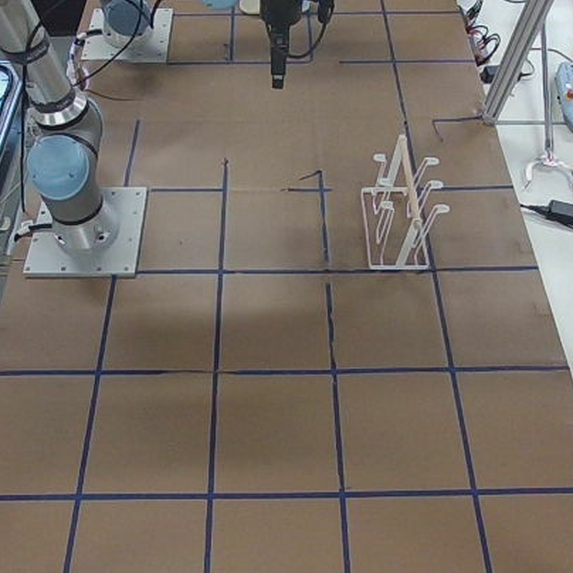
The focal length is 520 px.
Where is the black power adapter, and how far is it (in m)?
(563, 209), 1.324 m
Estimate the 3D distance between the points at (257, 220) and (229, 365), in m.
0.376
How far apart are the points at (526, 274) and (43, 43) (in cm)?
109.1
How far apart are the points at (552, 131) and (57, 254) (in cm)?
136.4
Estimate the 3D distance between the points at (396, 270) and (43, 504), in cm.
84.8
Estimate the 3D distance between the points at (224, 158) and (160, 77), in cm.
37.0
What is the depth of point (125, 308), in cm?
113.7
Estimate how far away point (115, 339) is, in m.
1.099
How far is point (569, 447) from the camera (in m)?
0.978
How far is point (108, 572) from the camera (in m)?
0.887
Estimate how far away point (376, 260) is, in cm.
118.5
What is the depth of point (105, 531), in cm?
91.7
